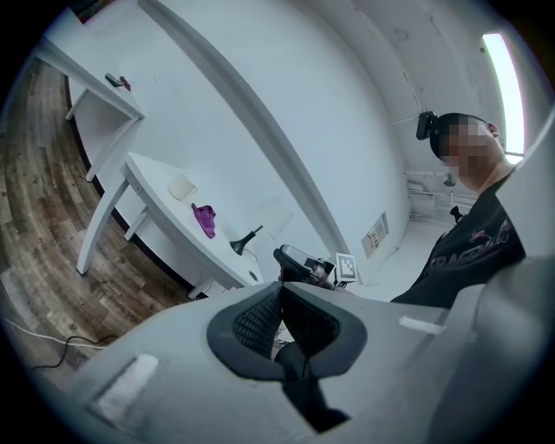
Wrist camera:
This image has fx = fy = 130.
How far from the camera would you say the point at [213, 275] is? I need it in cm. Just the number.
48.2

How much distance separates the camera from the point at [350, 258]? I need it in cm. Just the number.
28.9

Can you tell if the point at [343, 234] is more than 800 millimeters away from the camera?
Yes.

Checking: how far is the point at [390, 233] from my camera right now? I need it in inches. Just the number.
62.7

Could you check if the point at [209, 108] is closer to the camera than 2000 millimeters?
Yes.

